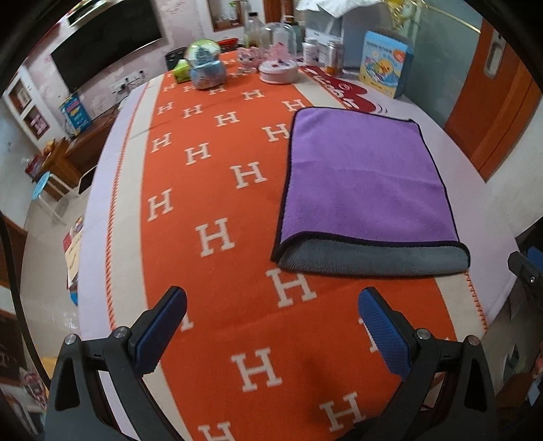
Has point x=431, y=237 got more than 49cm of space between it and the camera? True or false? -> False.
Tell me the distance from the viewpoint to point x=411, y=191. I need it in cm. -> Approx. 27.2cm.
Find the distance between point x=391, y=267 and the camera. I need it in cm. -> Approx. 21.9cm.
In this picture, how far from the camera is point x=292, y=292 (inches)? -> Approx. 9.1in.
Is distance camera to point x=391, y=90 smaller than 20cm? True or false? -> False.
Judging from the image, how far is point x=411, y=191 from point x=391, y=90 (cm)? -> Approx. 35.5cm.
